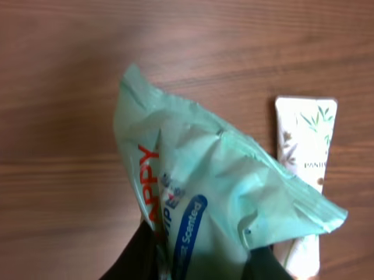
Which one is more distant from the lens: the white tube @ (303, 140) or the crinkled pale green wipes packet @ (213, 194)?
the white tube
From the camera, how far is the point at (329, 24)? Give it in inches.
10.5 in
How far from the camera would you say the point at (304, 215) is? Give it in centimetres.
7.3 cm
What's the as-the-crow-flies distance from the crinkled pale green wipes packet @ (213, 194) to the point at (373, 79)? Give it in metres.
0.318 m
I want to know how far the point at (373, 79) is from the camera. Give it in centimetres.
29.2 cm
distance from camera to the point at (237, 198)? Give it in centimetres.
7.2 cm
